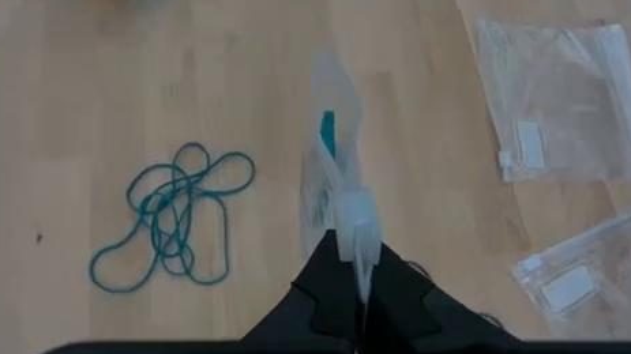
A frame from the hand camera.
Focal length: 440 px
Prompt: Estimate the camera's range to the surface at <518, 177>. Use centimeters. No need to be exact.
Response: About 38 centimeters

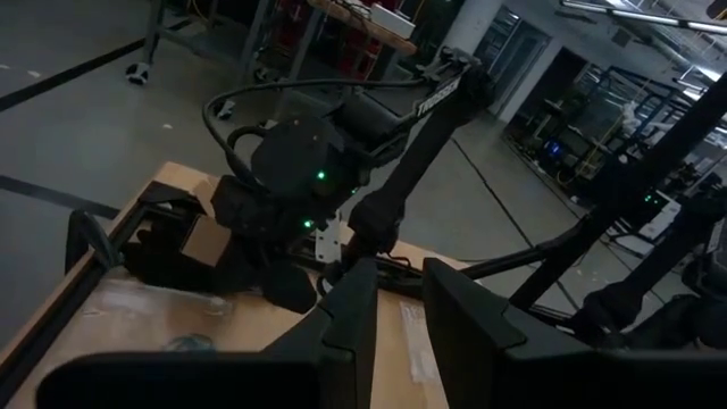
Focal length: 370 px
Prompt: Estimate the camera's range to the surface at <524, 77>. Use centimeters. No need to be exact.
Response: About 584 centimeters

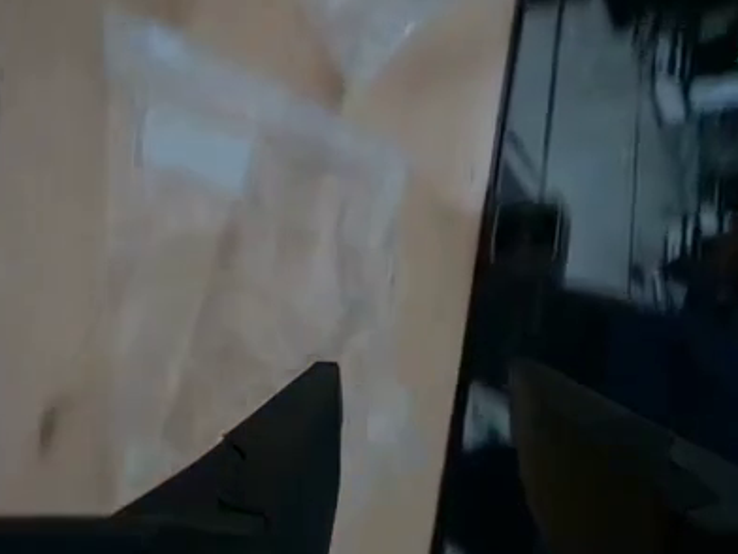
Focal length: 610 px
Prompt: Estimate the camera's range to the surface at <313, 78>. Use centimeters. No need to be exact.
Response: About 27 centimeters

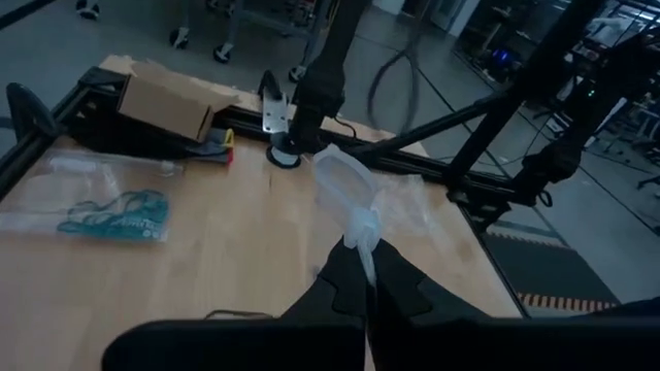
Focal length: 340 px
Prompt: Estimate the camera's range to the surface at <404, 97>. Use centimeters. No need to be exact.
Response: About 347 centimeters

